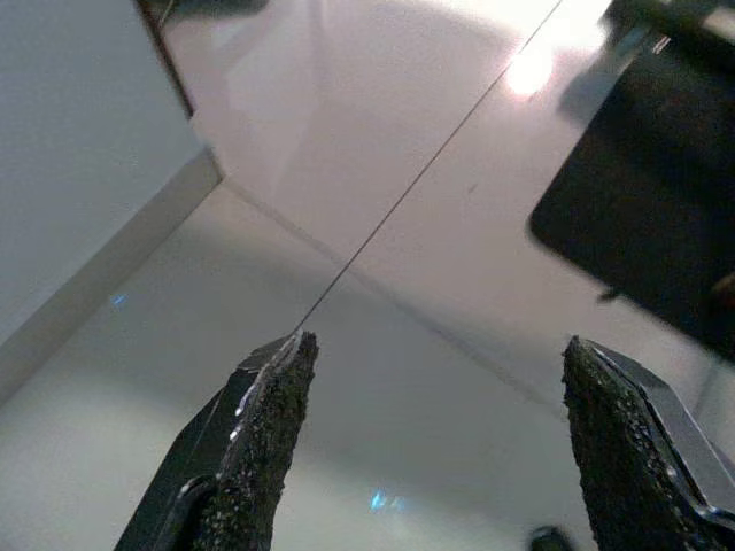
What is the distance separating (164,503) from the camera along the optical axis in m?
0.065

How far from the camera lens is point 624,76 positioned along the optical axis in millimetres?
995

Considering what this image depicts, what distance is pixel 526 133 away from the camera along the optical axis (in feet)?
3.042

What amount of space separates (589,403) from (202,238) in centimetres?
84.0

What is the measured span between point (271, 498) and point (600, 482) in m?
0.062

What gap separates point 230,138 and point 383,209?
339 millimetres

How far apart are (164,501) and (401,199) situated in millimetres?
828

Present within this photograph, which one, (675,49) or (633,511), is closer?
(633,511)

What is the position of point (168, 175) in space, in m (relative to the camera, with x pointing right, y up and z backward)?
(-0.334, 0.154, -0.745)

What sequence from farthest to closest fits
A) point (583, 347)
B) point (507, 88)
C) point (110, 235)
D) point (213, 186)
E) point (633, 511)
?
1. point (507, 88)
2. point (213, 186)
3. point (110, 235)
4. point (583, 347)
5. point (633, 511)

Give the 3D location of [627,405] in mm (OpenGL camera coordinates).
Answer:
(44, -24, -82)

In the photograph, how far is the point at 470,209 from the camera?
0.866 meters

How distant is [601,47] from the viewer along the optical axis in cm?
102.7

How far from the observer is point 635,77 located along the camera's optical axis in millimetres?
991

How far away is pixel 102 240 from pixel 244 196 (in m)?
0.253

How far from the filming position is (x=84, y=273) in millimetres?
714

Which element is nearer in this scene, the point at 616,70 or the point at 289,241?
the point at 289,241

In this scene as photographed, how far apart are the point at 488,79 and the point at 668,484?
103.1cm

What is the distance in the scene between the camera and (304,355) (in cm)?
10.6

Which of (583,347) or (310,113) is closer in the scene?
(583,347)

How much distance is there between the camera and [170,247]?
2.759 feet

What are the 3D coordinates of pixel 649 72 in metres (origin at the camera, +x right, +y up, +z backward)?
(0.583, 0.424, -0.998)

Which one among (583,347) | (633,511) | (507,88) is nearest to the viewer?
(633,511)
